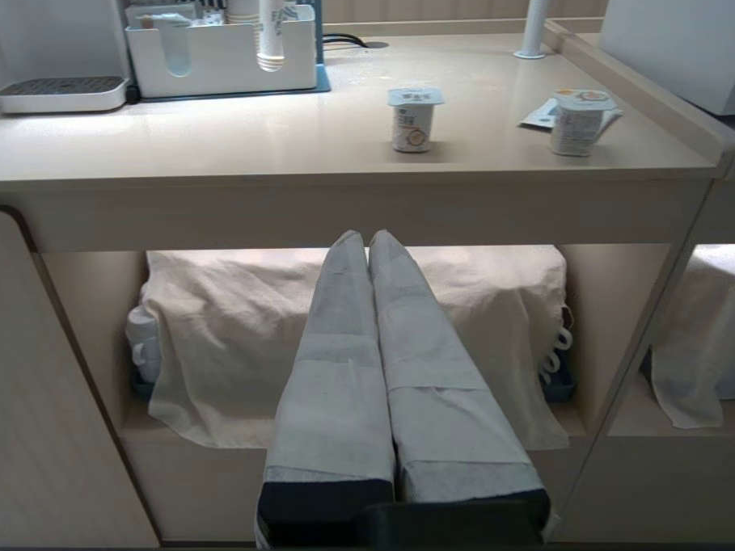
What's the 3D distance the spot at pixel (724, 432) to the spot at pixel (402, 93)?
80 centimeters
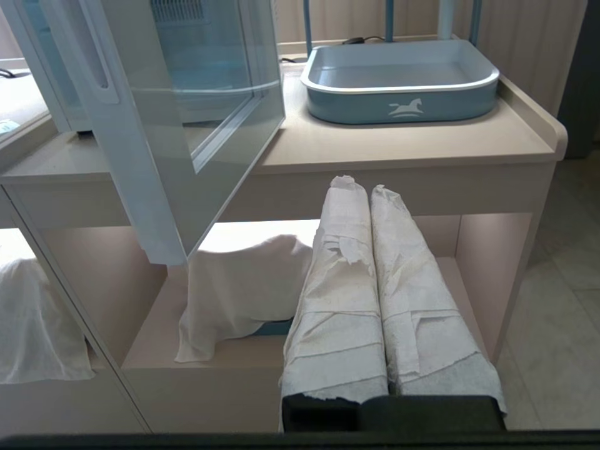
What's the 3D distance the spot at pixel (546, 162) to the spot at pixel (123, 357)?
93 centimeters
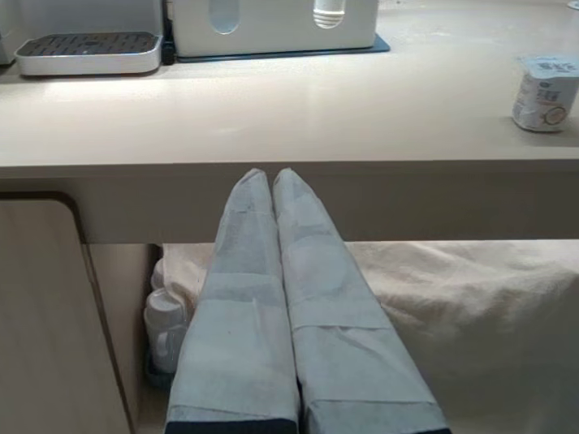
What's the 3D distance the spot at pixel (492, 47) to the spot at pixel (523, 19)?
16 centimeters
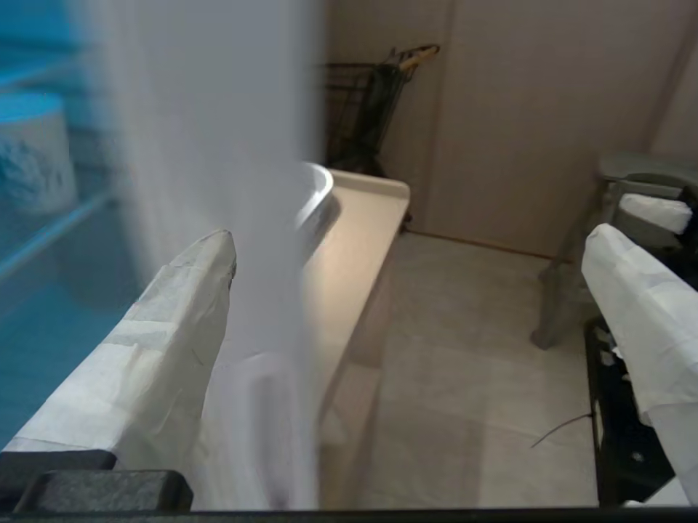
What's the 3D distance the spot at pixel (666, 70) to the spot at pixel (33, 189)?
189 centimeters
